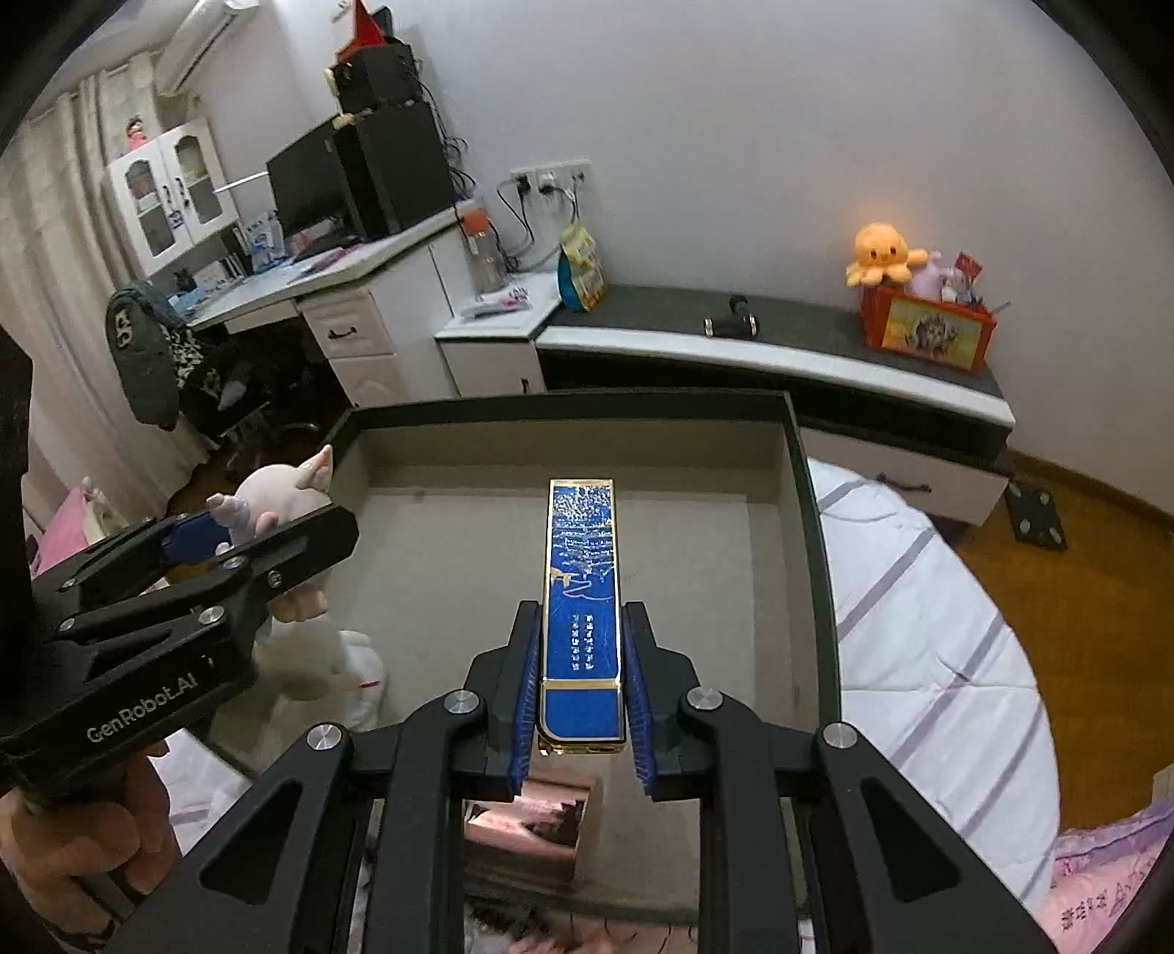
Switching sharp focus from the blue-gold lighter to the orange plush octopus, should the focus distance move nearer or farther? Farther.
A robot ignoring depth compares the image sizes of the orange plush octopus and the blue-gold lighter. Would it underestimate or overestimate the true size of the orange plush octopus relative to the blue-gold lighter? Underestimate.
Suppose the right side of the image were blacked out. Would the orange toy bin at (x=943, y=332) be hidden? Yes.
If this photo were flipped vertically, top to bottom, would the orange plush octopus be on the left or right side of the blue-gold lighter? Right.
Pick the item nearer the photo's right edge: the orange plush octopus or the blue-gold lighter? The orange plush octopus.
